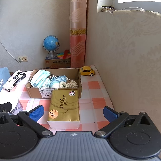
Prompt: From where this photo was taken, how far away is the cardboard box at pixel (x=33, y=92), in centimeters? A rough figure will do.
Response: 34 cm

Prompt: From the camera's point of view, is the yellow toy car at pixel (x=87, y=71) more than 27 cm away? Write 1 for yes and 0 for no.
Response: 1

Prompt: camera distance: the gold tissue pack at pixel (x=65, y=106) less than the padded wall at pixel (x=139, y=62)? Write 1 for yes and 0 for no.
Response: 0

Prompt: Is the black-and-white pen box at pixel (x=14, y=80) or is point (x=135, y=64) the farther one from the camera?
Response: The black-and-white pen box at pixel (x=14, y=80)

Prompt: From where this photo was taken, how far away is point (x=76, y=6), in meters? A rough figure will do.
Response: 0.61 m

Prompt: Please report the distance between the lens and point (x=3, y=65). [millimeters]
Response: 1205 mm

